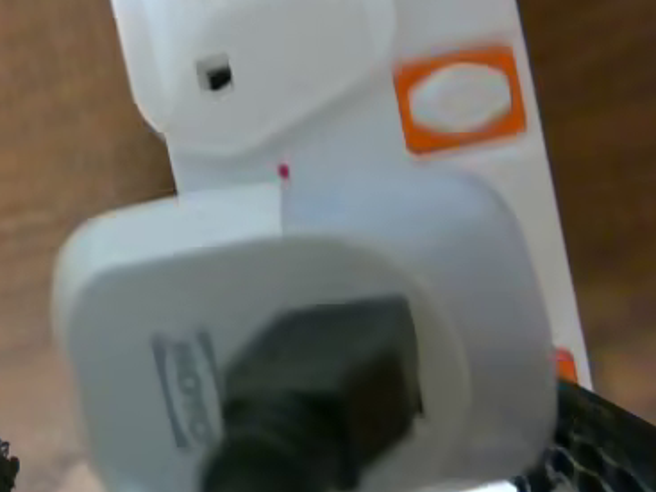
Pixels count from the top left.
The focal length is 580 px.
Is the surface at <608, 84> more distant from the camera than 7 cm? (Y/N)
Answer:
Y
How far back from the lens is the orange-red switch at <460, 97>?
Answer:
Looks like 10.1 cm.
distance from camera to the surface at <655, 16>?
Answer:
Roughly 11.8 cm from the viewpoint.
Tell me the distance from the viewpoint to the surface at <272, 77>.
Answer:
Roughly 9.7 cm.
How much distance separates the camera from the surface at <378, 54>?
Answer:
Looks like 9.7 cm.
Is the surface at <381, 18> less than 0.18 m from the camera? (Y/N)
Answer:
Y
